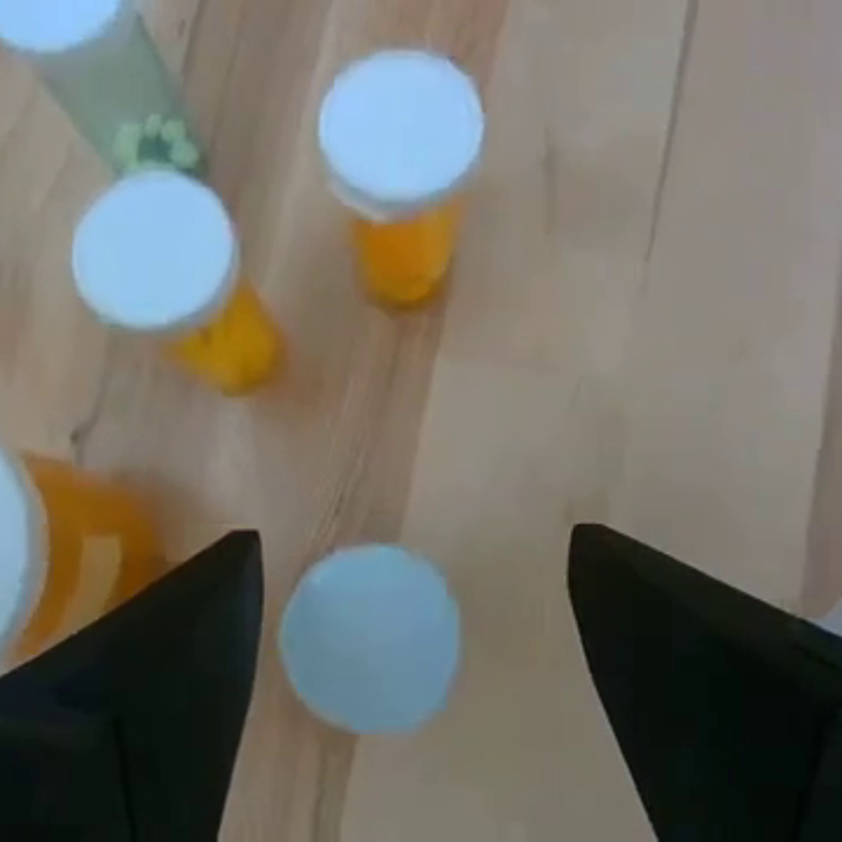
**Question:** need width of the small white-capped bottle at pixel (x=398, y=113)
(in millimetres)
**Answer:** around 21 millimetres

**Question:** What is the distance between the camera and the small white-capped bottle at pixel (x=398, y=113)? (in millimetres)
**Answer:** around 120 millimetres

